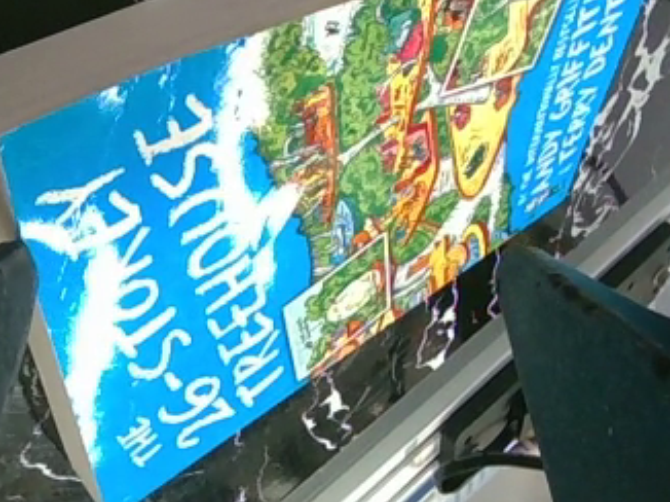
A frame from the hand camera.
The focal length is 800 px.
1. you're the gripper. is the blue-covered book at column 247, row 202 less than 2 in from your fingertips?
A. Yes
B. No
A
